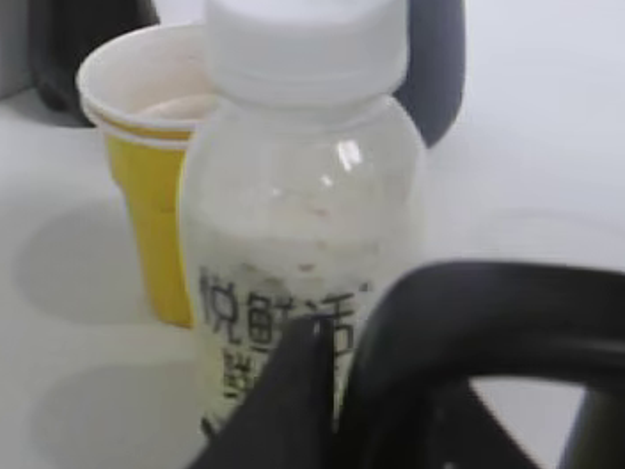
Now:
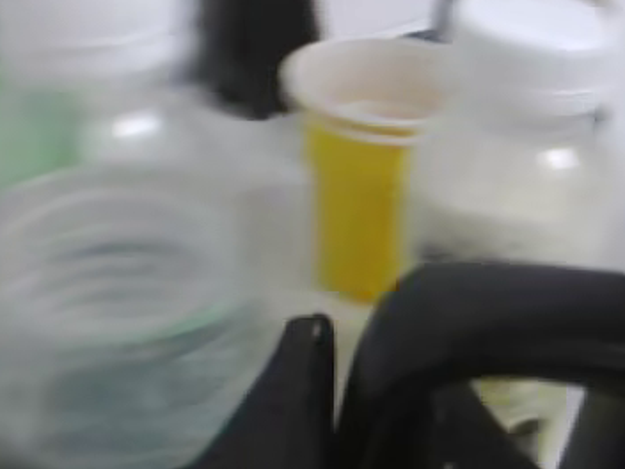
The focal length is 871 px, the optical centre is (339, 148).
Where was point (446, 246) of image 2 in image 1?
[227, 273]
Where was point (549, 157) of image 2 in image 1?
[338, 153]
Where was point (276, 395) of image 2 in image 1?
on the gripper
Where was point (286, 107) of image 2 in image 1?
hidden
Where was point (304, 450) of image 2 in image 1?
on the gripper
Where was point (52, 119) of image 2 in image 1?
out of view
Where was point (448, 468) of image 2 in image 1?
on the gripper
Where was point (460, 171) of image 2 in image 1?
[235, 181]
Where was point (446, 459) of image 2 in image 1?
on the gripper
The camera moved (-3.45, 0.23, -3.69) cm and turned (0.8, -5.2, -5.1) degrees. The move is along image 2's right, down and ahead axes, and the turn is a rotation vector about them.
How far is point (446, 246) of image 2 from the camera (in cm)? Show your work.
Same point in image 1: (227, 273)
Lens distortion: small
Without the rotation = (227, 273) rotated by (-0.8, 5.2, 5.1) degrees = (295, 277)
Shift in x = 295 - 446 = -151 px
Pixels from centre = 295 - 339 = -44 px
Depth = (focal length * move right - pixels from centre * move ahead) / shift = (871 * (-3.45) - (-44) * (-3.69)) / (-151) = (-3004.95 - 162.36) / (-151) = -3167.31 / (-151) = 21.0 cm
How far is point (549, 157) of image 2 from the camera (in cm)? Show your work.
Same point in image 1: (338, 153)
Lens distortion: small
Without the rotation = (338, 153) rotated by (-0.8, 5.2, 5.1) degrees = (416, 169)
Shift in x = 416 - 549 = -133 px
Pixels from centre = 416 - 339 = 77 px
Depth = (focal length * move right - pixels from centre * move ahead) / shift = (871 * (-3.45) - 77 * (-3.69)) / (-133) = (-3004.95 - (-284.13)) / (-133) = -2720.82 / (-133) = 20.5 cm
